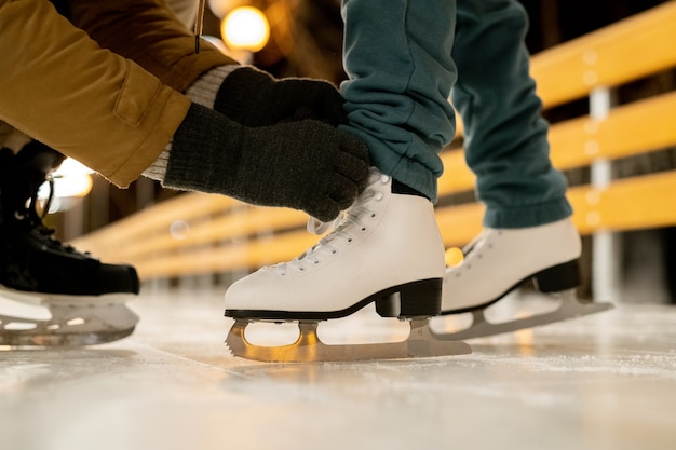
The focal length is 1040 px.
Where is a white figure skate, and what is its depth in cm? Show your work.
Location: (353, 282)
Edges: (228, 338), (440, 243)
Apparent span = √((440 − 228)² + (338 − 243)²) = 232 px
Actual span ≈ 26.6 cm
Distance = focal length × actual span / apparent span = 1040 × 26.6 / 232 = 119.2 cm
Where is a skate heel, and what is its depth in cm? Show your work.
Location: (413, 300)
Edges: (376, 309), (441, 292)
Apparent span = √((441 − 376)² + (309 − 292)²) = 67 px
Actual span ≈ 7.7 cm
Distance = focal length × actual span / apparent span = 1040 × 7.7 / 67 = 119.5 cm
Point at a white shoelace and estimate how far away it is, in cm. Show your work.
Location: (338, 230)
Edges: (280, 275), (388, 179)
Apparent span = √((388 − 280)² + (275 − 179)²) = 144 px
Actual span ≈ 16.8 cm
Distance = focal length × actual span / apparent span = 1040 × 16.8 / 144 = 121.3 cm
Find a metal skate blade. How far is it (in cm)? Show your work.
Location: (342, 351)
Edges: (228, 346), (468, 346)
Apparent span = 468 − 228 = 240 px
Actual span ≈ 27.1 cm
Distance = focal length × actual span / apparent span = 1040 × 27.1 / 240 = 117.4 cm
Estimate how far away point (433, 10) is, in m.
1.223
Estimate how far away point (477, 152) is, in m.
1.503
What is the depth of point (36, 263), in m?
1.431
